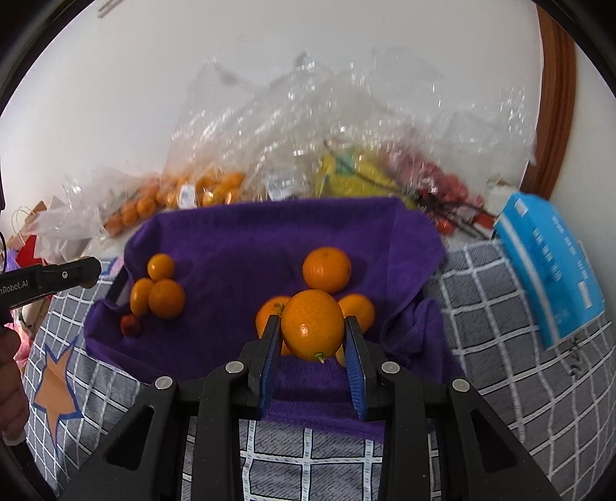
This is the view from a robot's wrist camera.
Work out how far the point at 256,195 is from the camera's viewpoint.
291 mm or so.
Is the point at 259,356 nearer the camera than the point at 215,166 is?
Yes
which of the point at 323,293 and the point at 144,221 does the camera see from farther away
The more distant is the point at 144,221.
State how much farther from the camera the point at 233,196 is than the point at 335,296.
About 106 mm.
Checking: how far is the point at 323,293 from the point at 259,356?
That's roughly 50 mm.
